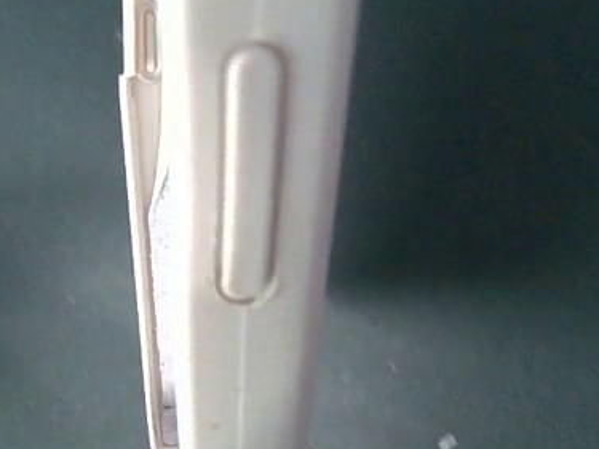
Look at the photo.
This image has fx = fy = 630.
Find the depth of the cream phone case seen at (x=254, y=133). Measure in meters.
Estimated at 0.043 m.

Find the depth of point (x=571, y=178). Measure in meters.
Estimated at 0.135 m.

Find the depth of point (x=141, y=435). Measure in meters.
Estimated at 0.197 m.

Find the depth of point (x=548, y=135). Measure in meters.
Estimated at 0.135 m.

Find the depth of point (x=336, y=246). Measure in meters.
Estimated at 0.158 m.

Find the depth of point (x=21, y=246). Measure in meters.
Estimated at 0.201 m.

